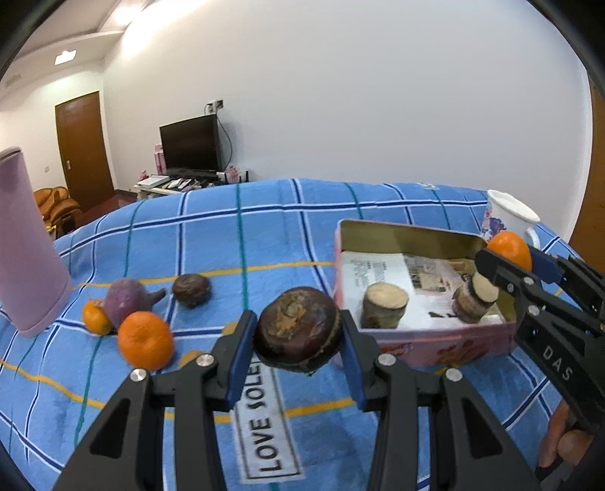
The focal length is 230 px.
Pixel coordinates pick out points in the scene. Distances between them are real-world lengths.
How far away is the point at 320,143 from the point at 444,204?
109.7 centimetres

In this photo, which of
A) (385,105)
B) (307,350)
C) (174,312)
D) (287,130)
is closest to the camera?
(307,350)

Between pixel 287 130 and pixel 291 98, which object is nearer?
pixel 291 98

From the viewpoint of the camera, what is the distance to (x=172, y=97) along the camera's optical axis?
1545mm

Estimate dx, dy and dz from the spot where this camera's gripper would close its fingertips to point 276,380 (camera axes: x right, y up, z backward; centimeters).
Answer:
(-1.4, -5.3, -1.9)

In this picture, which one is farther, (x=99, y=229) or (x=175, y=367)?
(x=99, y=229)

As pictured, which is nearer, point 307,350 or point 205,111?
point 307,350

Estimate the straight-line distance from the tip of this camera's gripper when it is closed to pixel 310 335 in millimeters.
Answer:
36

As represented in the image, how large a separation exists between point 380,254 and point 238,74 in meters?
1.643

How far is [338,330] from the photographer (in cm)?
10.1

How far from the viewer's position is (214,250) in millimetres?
261

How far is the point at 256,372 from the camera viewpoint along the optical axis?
154 millimetres

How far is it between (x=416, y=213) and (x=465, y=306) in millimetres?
170

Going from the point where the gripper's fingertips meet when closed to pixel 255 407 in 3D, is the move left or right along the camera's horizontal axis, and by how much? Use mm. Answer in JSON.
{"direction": "left", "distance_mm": 27}

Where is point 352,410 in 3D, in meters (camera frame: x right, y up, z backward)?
(0.038, -0.102, -0.127)

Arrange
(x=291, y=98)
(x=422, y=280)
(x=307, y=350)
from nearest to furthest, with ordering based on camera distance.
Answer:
(x=307, y=350)
(x=422, y=280)
(x=291, y=98)

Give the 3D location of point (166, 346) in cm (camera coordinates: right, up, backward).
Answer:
(-9.8, -6.6, -14.5)

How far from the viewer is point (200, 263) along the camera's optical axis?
9.93 inches

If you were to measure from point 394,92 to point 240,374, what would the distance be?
1298mm

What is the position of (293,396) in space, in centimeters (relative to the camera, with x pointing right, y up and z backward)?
(-0.2, -9.5, -13.9)

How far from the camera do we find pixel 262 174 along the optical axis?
1544 mm

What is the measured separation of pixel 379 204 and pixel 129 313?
0.319 meters

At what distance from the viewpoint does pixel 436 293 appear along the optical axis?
0.215m

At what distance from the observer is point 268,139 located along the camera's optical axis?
1.379 metres

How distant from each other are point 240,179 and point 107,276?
1.209 m

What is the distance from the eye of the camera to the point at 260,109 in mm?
1279

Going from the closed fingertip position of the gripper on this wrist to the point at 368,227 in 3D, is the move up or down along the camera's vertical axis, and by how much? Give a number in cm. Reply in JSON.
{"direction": "up", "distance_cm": 7.0}
